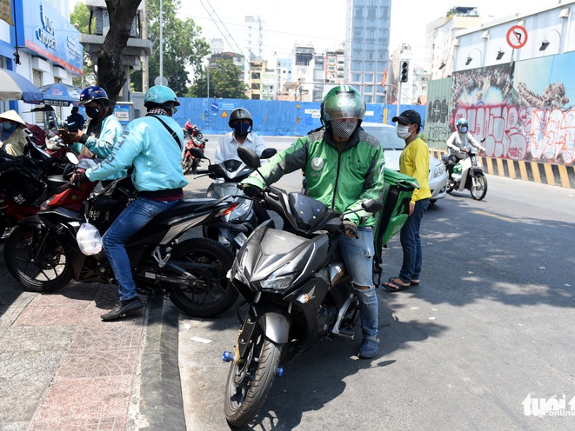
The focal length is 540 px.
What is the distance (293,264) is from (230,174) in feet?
9.61

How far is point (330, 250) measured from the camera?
3.66 meters

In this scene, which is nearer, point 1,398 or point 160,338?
point 1,398

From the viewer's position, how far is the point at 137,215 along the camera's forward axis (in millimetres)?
4512

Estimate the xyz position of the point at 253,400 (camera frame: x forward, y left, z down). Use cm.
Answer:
(303, 19, 103)

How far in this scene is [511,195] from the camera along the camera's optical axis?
44.0ft

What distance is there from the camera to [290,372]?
3.93m

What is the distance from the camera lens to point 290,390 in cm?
366

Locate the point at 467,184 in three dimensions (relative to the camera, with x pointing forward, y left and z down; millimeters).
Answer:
(12510, -4197, -720)

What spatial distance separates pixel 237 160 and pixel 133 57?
1054cm

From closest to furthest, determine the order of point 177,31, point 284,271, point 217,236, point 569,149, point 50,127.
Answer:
point 284,271 < point 217,236 < point 50,127 < point 569,149 < point 177,31

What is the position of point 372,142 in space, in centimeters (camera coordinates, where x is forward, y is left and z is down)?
(397, -63, -54)

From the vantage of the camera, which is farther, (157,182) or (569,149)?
(569,149)

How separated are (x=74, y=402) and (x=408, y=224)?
3710 millimetres

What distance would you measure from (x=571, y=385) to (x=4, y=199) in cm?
576

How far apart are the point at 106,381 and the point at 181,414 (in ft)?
1.97

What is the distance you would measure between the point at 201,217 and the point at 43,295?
1.86 metres

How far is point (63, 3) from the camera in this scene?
2625cm

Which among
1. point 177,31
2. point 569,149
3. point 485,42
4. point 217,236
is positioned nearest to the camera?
point 217,236

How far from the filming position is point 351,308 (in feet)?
13.7

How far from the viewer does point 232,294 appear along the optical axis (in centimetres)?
477

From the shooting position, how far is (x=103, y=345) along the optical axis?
4.14 meters

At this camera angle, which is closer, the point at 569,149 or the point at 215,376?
the point at 215,376
